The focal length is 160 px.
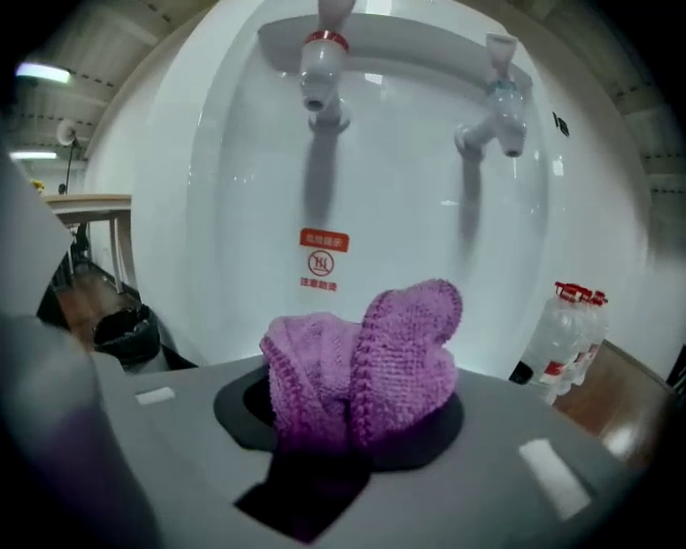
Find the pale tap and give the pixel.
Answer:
(496,107)

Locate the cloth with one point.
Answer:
[364, 355]

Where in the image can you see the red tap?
(321, 63)

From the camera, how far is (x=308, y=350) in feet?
0.208

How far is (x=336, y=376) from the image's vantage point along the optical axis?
5.7 cm

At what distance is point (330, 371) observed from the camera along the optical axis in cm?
5.8
